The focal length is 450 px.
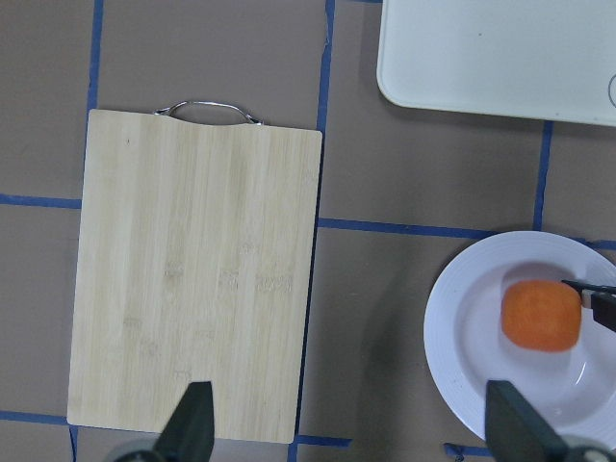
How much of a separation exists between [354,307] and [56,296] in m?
0.321

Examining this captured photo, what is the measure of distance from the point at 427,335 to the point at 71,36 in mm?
486

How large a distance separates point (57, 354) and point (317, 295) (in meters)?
0.288

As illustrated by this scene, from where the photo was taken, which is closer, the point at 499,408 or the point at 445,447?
the point at 499,408

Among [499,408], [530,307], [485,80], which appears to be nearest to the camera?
[499,408]

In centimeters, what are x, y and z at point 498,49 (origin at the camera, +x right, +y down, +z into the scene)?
(19.5, -18.9, 46.5)

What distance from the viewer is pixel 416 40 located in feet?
1.520

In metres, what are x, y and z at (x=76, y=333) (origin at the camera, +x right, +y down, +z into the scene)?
(-0.251, 0.110, 0.474)

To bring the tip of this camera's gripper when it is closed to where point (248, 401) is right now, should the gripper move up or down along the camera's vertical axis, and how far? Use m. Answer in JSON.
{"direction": "down", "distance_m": 0.126}

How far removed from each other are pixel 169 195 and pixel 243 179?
0.261 ft

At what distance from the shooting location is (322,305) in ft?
1.578

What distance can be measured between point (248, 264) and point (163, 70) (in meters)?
0.221

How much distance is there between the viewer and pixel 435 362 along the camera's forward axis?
1.526 ft

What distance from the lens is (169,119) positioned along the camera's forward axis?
464 millimetres

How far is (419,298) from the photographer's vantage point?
486 mm

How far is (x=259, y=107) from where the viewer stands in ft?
1.536

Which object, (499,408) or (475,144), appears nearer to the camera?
(499,408)

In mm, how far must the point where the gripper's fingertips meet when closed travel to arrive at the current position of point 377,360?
342

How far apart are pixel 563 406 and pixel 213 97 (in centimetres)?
49.9

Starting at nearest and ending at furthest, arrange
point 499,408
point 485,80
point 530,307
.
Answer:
point 499,408 → point 530,307 → point 485,80

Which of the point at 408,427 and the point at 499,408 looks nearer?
the point at 499,408

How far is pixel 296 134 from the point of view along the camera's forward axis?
46.6 centimetres

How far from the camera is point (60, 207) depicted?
471mm

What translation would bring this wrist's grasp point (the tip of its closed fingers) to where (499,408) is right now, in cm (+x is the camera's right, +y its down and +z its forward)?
(4.5, -0.4, -2.5)

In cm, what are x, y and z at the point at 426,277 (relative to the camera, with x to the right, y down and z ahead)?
(12.5, 5.2, 48.4)

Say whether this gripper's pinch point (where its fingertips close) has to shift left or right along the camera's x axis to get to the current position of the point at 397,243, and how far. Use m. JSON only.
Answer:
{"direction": "right", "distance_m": 0.081}

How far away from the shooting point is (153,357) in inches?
18.70
